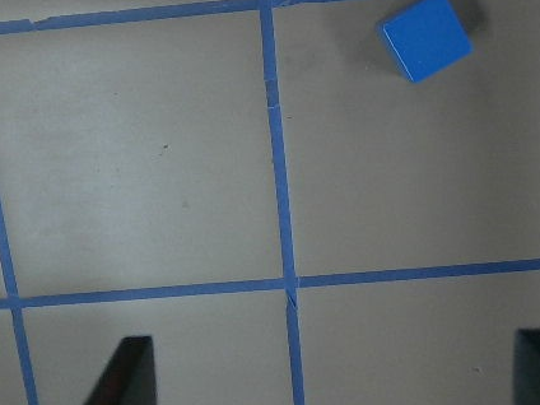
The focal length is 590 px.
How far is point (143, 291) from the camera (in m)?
0.522
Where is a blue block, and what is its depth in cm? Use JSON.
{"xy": [427, 40], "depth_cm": 42.4}
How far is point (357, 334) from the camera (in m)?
0.524
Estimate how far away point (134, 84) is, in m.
0.487
